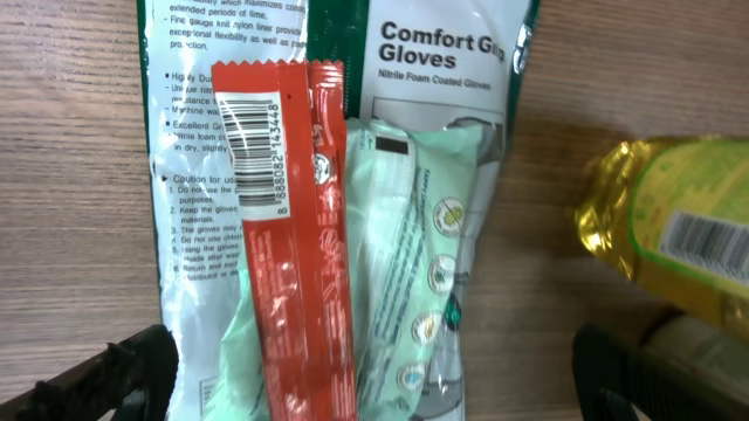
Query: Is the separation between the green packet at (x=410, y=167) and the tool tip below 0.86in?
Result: No
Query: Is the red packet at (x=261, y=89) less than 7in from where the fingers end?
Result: Yes
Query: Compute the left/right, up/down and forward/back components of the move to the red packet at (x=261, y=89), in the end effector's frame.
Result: Left 1.1in, up 2.3in and forward 1.1in
